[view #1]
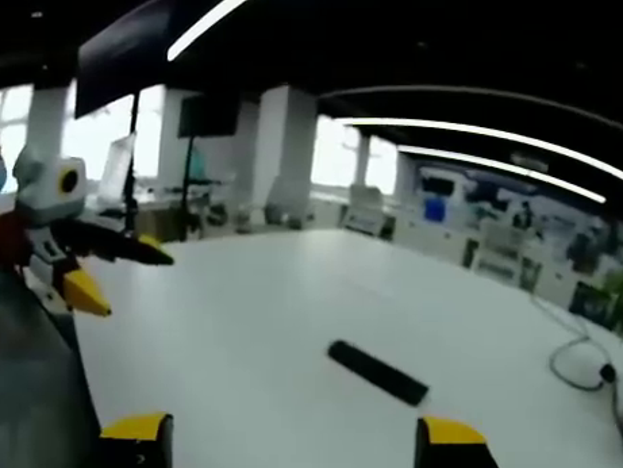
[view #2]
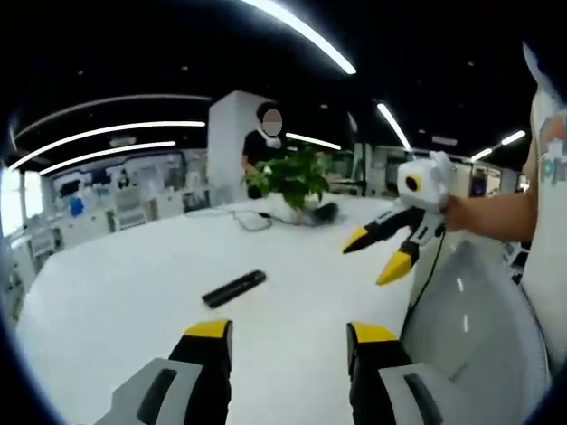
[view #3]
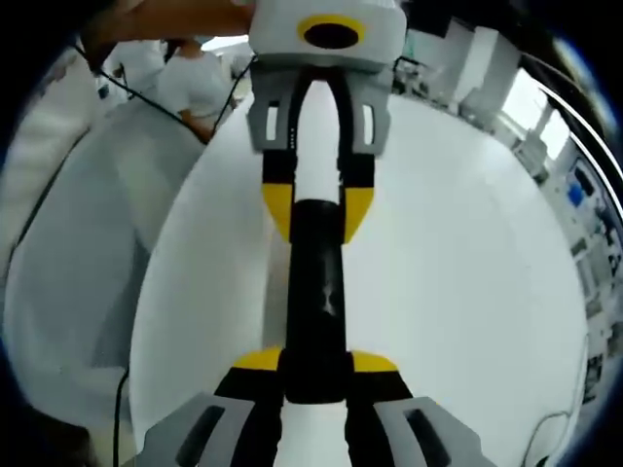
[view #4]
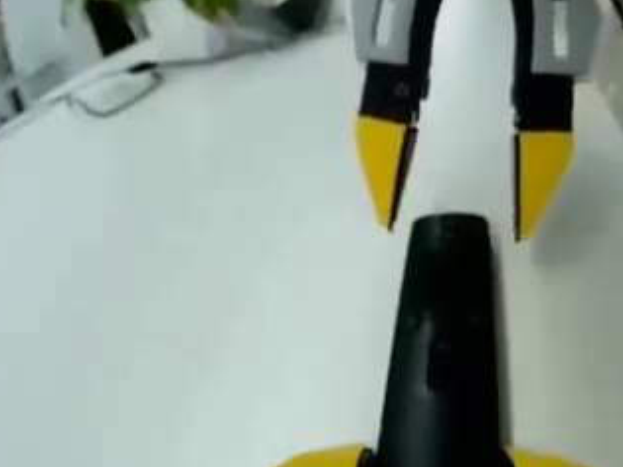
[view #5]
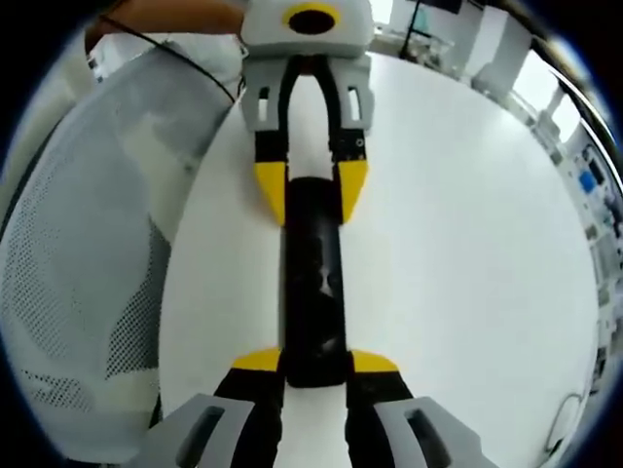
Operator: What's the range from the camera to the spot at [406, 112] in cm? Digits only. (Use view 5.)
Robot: 24.8
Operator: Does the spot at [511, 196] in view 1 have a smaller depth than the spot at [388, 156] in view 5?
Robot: no
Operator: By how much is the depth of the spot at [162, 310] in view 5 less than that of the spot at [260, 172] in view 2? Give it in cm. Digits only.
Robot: 72.2
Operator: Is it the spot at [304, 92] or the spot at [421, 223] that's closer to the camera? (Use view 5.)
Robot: spot at [421, 223]
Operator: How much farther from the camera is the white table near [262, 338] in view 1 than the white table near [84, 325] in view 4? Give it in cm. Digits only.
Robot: 17.2
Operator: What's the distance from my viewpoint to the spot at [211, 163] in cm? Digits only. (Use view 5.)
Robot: 18.5
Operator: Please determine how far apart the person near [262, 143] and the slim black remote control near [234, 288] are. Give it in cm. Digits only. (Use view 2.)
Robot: 152.6
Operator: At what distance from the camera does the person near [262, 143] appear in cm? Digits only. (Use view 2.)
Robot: 166.0
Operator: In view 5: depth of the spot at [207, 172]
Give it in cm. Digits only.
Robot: 18.0
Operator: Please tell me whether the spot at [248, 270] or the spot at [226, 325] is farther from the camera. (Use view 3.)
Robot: spot at [248, 270]
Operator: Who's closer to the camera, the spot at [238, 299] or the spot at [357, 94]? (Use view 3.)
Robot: spot at [357, 94]
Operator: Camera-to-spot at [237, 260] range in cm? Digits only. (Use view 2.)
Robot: 49.8
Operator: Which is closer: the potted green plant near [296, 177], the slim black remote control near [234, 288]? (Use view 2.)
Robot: slim black remote control
